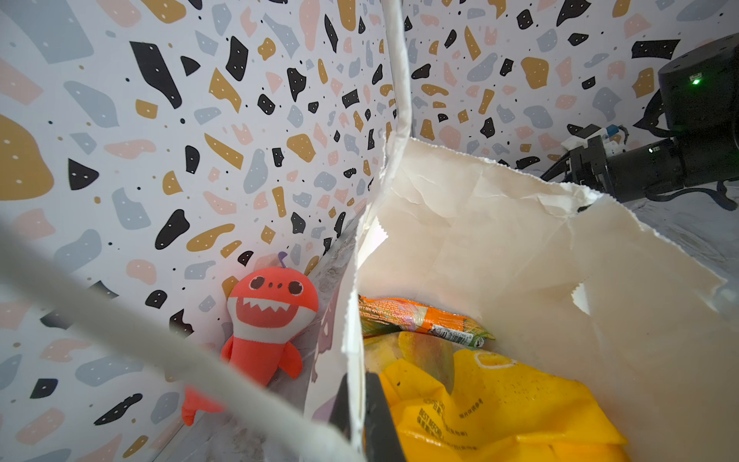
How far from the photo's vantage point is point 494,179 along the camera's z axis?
0.157 meters

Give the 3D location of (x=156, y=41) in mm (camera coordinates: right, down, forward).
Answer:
(-219, -200, 272)

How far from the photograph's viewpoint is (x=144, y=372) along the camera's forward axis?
1.073 feet

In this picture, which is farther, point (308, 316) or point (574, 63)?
point (574, 63)

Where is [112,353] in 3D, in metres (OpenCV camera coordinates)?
(-0.290, 0.117, 0.296)

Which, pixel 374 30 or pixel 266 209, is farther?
pixel 374 30

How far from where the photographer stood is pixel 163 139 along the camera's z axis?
29.5 cm

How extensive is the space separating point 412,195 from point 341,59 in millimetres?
426

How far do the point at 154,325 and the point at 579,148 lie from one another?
22.71 inches

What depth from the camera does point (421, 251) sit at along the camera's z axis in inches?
8.57

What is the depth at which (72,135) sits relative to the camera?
0.785 ft

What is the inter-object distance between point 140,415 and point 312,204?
375 mm

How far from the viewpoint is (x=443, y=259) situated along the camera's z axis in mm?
220

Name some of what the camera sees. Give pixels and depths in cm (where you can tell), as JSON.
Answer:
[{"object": "red-orange shark plush", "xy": [271, 316], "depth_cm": 34.9}, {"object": "yellow packet", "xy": [499, 399]}]

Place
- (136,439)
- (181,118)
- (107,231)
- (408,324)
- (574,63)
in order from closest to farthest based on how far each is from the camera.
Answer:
1. (408,324)
2. (107,231)
3. (181,118)
4. (136,439)
5. (574,63)

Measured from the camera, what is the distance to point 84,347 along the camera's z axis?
0.276 meters

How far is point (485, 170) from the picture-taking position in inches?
6.05

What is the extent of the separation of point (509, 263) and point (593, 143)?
0.250 metres
